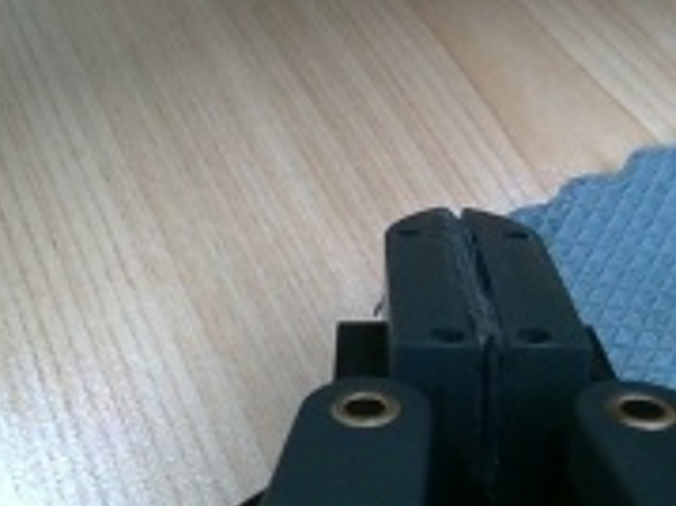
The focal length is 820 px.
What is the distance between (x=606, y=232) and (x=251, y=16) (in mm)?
79

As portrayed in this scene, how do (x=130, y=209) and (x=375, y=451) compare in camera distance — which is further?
(x=130, y=209)

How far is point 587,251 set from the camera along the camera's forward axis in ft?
0.43

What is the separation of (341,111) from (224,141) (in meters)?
0.02

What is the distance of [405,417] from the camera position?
0.07m

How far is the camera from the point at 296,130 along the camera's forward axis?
14.6cm

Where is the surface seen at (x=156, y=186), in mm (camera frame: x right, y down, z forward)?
(-30, -11, 139)

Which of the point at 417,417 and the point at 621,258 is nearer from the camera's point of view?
the point at 417,417

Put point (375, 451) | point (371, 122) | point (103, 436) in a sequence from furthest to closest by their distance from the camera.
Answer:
point (371, 122) → point (103, 436) → point (375, 451)

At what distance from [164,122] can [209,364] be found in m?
0.05

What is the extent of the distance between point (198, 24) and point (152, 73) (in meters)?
0.01

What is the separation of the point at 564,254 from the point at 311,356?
0.04 meters

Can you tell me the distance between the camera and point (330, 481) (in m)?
0.06

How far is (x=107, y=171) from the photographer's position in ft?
0.46

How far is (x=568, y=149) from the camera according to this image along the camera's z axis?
0.14 m

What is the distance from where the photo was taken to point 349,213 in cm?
13.6

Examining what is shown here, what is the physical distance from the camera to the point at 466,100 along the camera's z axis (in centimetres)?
14.9

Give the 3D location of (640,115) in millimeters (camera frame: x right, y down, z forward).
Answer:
(56, -25, 147)

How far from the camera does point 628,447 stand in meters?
0.07

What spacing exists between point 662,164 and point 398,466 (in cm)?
9.7

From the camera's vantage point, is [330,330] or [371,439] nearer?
[371,439]

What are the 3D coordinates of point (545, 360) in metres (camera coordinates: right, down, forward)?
(0.020, 0.010, 0.077)

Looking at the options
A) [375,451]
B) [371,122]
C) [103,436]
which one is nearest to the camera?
[375,451]
